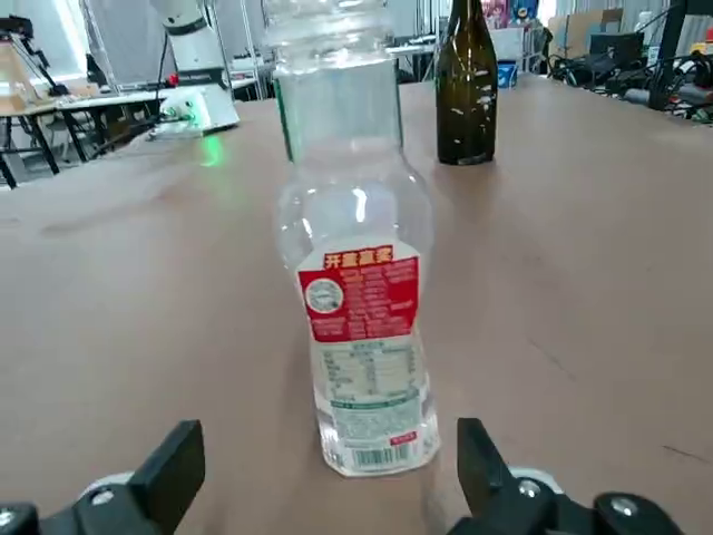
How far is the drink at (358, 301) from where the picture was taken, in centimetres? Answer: 14.9cm
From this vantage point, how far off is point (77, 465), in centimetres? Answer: 22.3cm
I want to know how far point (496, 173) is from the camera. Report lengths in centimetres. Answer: 58.4cm
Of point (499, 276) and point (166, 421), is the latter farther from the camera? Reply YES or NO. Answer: NO
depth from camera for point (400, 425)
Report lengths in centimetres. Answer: 18.4cm
